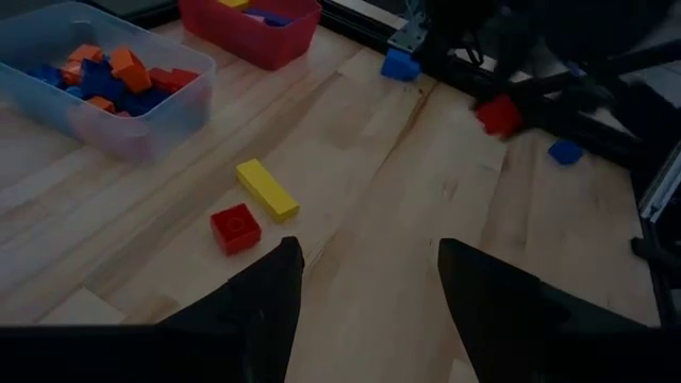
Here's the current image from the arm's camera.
1. Which item is closer to the fingertips of the robot's gripper, the yellow bar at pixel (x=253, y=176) or the red block at pixel (x=235, y=227)?
the red block
2. The orange block at pixel (x=129, y=70): move left or right to align with the gripper?
right
3. Compared to the orange block at pixel (x=129, y=70), is the yellow bar down or up on screen?
down
4. Does a forward move of 0.16 m leave the gripper's fingertips short of the orange block at pixel (x=129, y=70)?
yes
